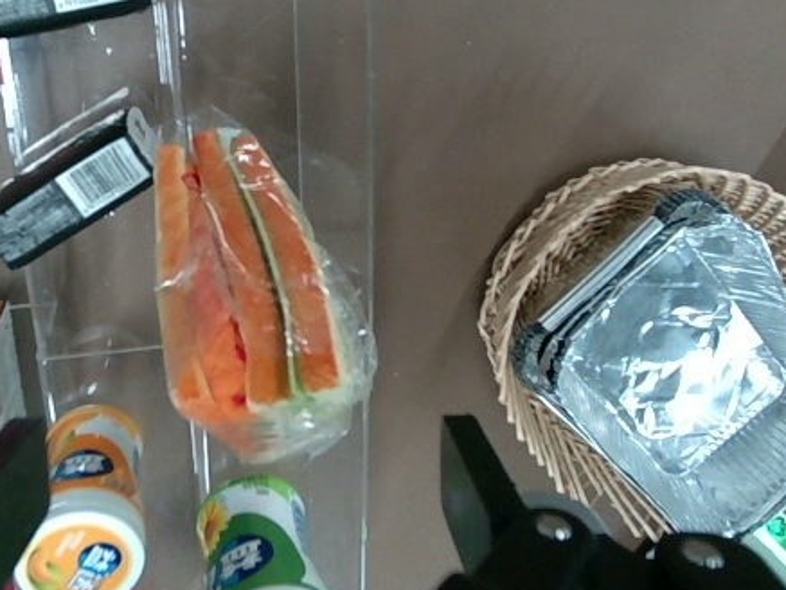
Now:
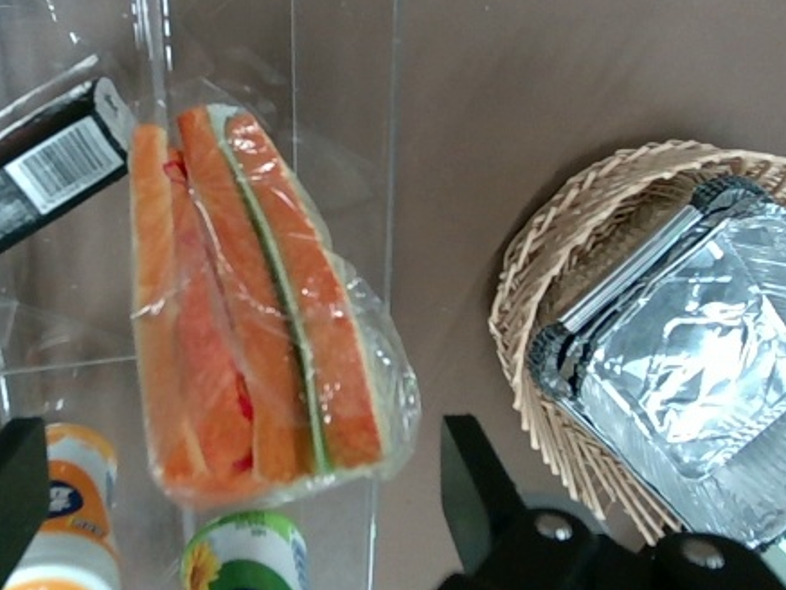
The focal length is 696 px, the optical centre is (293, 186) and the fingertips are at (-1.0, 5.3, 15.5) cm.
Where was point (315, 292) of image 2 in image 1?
[296, 268]
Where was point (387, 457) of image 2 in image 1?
[343, 384]
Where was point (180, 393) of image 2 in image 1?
[192, 340]
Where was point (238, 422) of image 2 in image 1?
[235, 362]
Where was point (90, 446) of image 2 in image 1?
[119, 424]
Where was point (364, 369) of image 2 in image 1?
[329, 321]
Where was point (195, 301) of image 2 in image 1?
[203, 275]
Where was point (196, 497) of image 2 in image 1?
[204, 417]
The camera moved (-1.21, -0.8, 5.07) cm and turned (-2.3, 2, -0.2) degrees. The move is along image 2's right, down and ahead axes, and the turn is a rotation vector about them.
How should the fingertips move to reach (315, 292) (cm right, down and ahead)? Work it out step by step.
Same point in image 1: (296, 268)
Lens distortion: small
Without the rotation = (296, 268) rotated by (2.3, -2, 0.2) degrees = (271, 240)
Shift in y = 240 - 292 = -52 px
Pixels from centre = 240 - 186 = 54 px
Depth = (focal length · move down - pixels from centre · move ahead) / shift = (696 · (-0.8) - 54 · 5.07) / (-52) = (-556.8 - 273.78) / (-52) = -830.58 / (-52) = 16.0 cm
Right of the camera = (x - centre x) · depth / focal length = (315 - 293) · 16.0 / 696 = 0.5 cm
Down from the camera = (y - centre y) · depth / focal length = (292 - 186) · 16.0 / 696 = 2.4 cm
From the fingertips = (right, down, depth) - fingertips = (0.5, 2.4, 16.0) - (-1.0, 5.3, 15.5) = (1.5, -2.9, 0.5) cm
Between the fingers? no
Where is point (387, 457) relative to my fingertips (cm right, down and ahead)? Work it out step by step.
Same point in image 1: (343, 384)
Lens distortion: small
Without the rotation = (343, 384) rotated by (2.3, -2, 0.2) degrees = (318, 354)
Shift in y = 354 - 457 = -103 px
Pixels from centre = 354 - 186 = 168 px
Depth = (focal length · move down - pixels from centre · move ahead) / shift = (696 · (-0.8) - 168 · 5.07) / (-103) = (-556.8 - 851.76) / (-103) = -1408.56 / (-103) = 13.7 cm
Right of the camera = (x - centre x) · depth / focal length = (387 - 293) · 13.7 / 696 = 1.9 cm
Down from the camera = (y - centre y) · depth / focal length = (457 - 186) · 13.7 / 696 = 5.3 cm
From the fingertips = (right, down, depth) - fingertips = (1.9, 5.3, 13.7) - (-1.0, 5.3, 15.5) = (2.9, 0.0, -1.8) cm
Between the fingers? maybe
